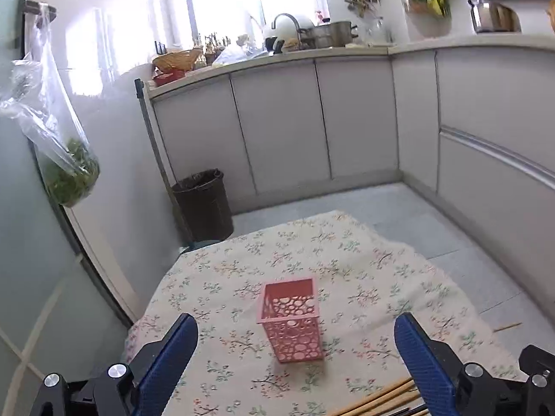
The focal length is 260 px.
> I'm curious how wide the upright pink holder is. Give it in centimeters.
roughly 7.3 cm
> Order the upright pink holder and the floral tablecloth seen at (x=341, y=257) by distance to the camera: which is closest?
the upright pink holder
